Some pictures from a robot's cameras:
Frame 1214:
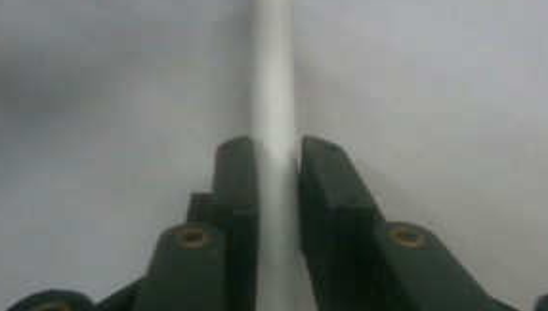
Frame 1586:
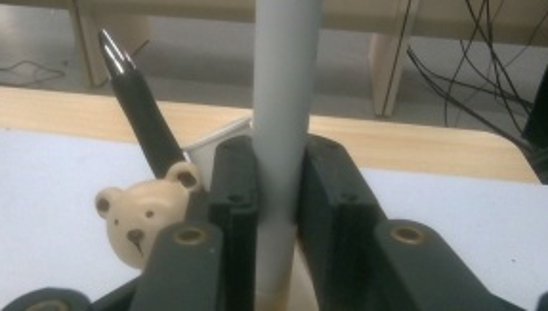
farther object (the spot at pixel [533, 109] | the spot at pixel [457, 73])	The spot at pixel [457, 73].
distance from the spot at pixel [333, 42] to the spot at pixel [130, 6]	115 centimeters.
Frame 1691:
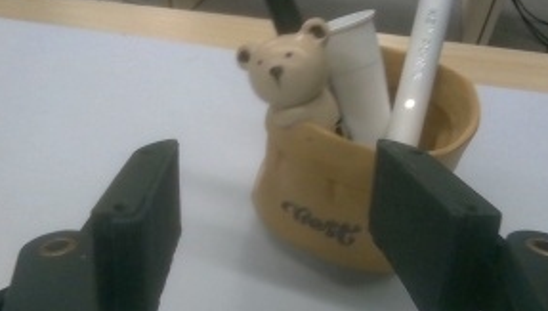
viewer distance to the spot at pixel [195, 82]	30 centimeters.
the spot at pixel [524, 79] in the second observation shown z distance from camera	190 centimeters.
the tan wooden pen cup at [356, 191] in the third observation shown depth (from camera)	15 centimeters.
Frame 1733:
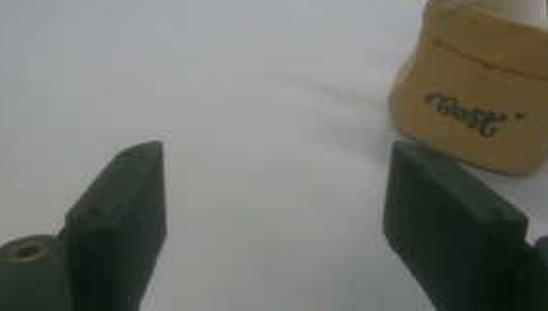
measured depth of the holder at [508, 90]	17 centimeters.
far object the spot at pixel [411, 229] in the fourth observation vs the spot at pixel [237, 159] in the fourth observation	The spot at pixel [237, 159] in the fourth observation.
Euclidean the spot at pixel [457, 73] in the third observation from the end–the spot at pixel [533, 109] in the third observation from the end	80 centimeters.
